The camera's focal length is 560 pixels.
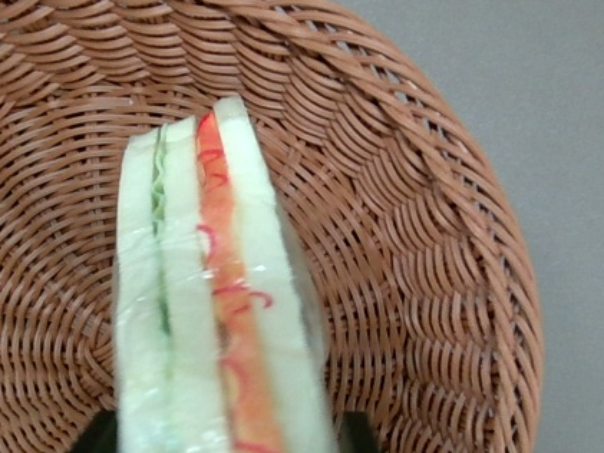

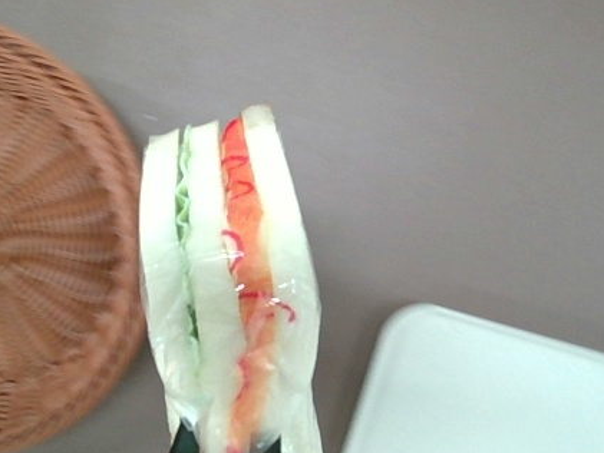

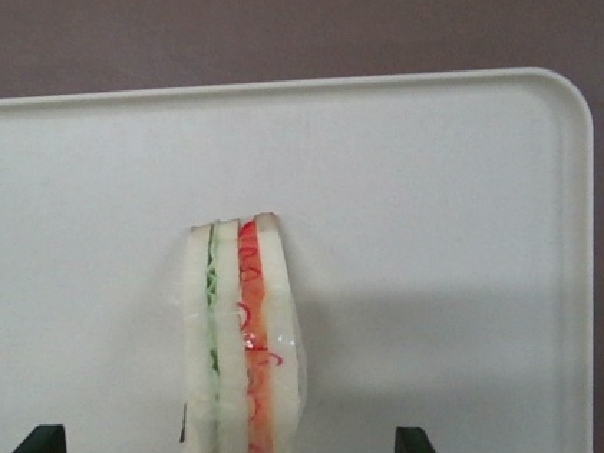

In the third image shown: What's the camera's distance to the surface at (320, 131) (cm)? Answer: approx. 29.9 cm
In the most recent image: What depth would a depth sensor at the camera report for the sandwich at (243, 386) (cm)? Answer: approx. 22.9 cm
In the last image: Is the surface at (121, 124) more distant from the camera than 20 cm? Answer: yes
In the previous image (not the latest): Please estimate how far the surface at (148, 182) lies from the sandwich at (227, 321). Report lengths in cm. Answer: approx. 5.9 cm
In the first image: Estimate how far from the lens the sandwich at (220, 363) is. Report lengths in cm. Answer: approx. 13.2 cm
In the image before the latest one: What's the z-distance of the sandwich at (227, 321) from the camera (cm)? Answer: approx. 14.8 cm
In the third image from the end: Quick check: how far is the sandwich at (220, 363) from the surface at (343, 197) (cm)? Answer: approx. 11.0 cm
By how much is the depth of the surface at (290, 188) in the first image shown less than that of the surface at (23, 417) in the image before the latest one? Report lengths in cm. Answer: 14.7 cm
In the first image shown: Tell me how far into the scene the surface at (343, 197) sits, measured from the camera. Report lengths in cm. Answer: approx. 22.5 cm
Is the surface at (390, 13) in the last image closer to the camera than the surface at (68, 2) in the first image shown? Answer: no
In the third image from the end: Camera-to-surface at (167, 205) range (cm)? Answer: approx. 17.0 cm
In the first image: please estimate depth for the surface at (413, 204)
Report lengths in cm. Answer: approx. 20.4 cm
